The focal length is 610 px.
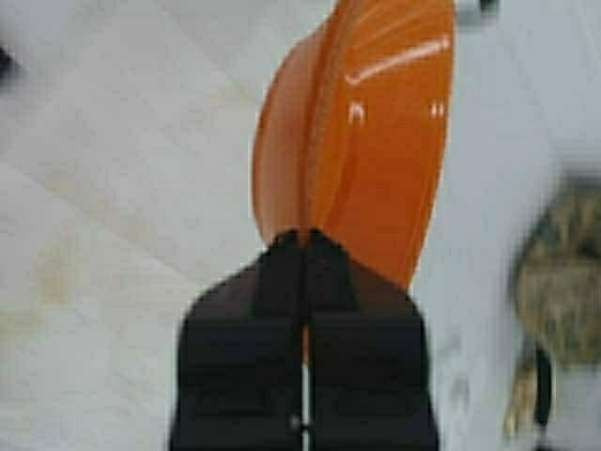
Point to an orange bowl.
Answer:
(376,141)

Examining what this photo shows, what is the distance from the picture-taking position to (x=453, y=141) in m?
0.661

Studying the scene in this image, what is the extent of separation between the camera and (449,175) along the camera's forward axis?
66.7cm
